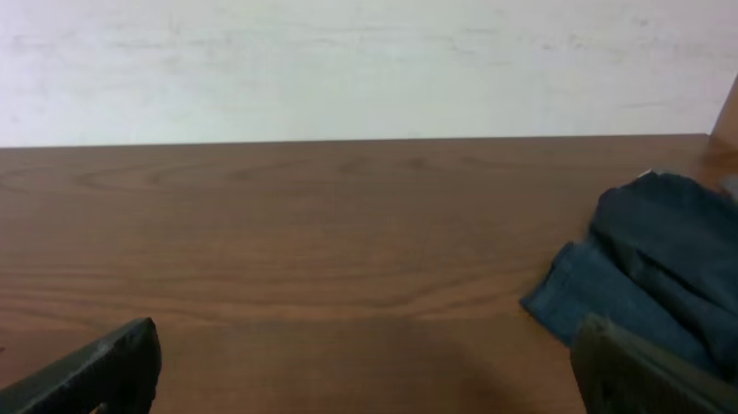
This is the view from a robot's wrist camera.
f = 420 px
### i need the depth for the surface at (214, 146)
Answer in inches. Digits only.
23.1

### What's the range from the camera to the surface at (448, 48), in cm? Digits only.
54.3

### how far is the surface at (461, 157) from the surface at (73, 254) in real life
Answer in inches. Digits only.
17.6

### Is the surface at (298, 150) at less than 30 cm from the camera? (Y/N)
N

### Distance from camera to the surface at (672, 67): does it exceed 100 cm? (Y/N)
N

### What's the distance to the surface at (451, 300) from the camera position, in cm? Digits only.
33.8

